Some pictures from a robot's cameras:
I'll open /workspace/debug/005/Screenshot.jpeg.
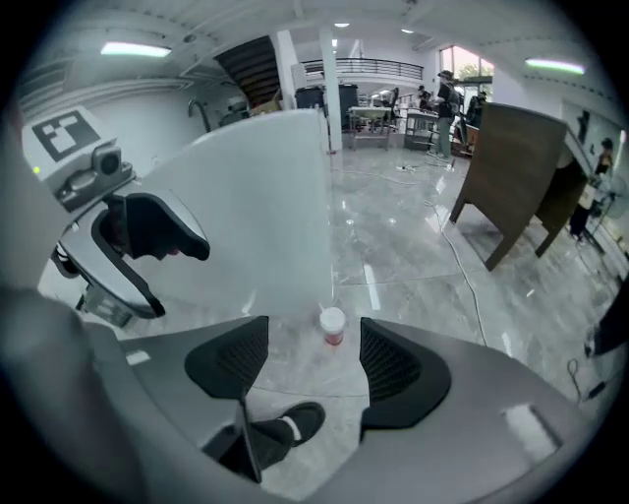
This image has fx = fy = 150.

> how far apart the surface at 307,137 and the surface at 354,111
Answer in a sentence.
It's about 3.063 meters.
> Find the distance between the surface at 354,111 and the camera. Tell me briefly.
Depth: 2.085 meters.
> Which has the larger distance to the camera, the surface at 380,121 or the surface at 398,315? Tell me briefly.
Probably the surface at 380,121.
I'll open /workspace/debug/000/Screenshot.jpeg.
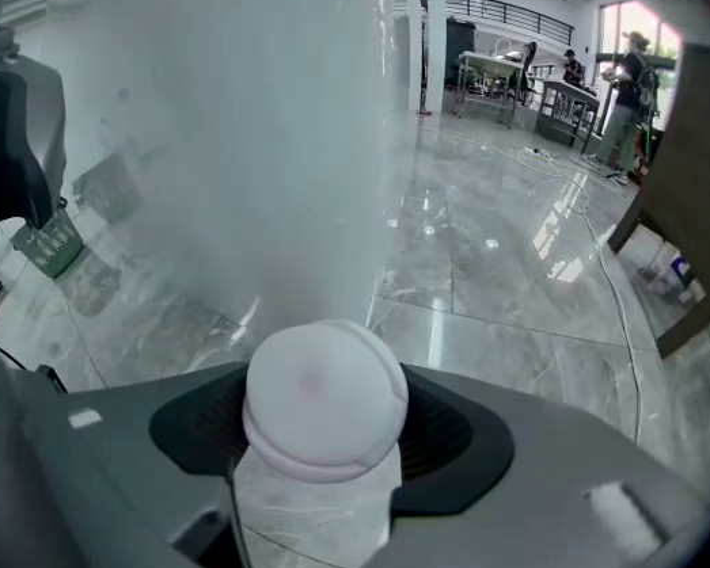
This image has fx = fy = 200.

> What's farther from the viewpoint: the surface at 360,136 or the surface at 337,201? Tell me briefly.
The surface at 337,201, I'd say.
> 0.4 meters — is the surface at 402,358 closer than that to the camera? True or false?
true
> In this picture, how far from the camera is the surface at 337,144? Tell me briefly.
Around 0.106 meters.
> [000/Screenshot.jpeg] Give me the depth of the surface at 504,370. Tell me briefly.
0.283 meters or so.
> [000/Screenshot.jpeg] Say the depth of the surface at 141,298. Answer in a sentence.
I'd estimate 0.347 meters.
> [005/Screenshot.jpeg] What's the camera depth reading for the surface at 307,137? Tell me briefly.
Around 0.168 meters.
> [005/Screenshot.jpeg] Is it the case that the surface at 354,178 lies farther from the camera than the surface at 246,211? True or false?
true
